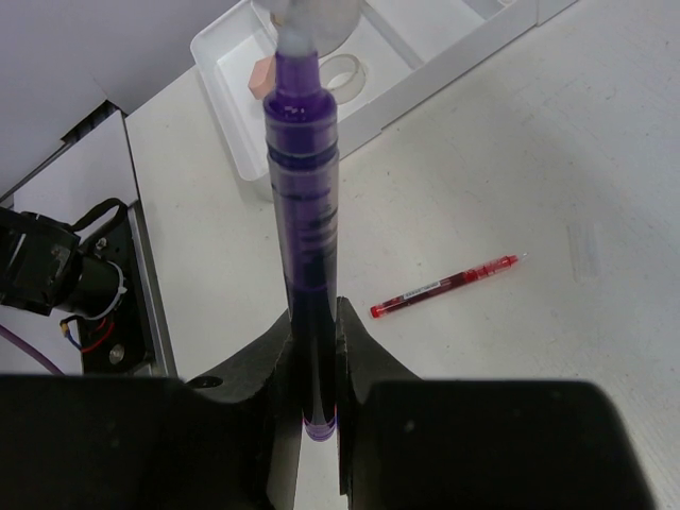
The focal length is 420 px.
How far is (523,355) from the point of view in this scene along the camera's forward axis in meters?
0.281

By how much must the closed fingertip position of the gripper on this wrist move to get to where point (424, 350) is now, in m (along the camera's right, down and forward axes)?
(0.069, 0.049, 0.160)

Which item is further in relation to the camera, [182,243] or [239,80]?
[239,80]

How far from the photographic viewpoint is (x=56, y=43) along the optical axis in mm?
530

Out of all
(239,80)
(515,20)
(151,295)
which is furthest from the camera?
(239,80)

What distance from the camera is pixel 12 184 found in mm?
648

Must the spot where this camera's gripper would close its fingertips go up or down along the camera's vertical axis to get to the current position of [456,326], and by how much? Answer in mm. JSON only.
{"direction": "down", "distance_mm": 32}

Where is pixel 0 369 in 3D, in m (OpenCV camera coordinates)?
(-0.417, 0.133, 0.505)

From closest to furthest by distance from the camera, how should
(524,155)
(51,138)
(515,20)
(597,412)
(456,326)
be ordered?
(597,412) < (456,326) < (524,155) < (515,20) < (51,138)

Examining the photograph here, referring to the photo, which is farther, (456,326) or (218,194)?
(218,194)

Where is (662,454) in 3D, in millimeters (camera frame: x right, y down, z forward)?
(184, 110, 235)

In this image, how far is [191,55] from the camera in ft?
1.982

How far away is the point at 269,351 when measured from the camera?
0.095m

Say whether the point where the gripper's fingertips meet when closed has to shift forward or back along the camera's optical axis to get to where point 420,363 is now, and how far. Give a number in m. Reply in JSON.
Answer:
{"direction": "forward", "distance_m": 0.157}

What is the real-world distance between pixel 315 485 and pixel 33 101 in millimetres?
622

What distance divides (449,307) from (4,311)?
1.883 ft

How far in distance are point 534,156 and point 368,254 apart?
155mm

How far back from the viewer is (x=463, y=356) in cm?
29.7

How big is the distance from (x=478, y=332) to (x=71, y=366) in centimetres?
43.2

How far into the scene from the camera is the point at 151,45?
22.65 inches

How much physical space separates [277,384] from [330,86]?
41.1cm

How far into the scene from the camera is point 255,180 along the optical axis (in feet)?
1.256

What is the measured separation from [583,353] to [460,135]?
20.1 centimetres

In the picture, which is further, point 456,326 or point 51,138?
point 51,138

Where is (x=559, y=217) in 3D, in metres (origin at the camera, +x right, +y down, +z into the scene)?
(0.161, -0.032, 0.305)

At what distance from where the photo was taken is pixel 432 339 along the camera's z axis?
30.9 centimetres

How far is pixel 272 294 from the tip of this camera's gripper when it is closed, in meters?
0.239
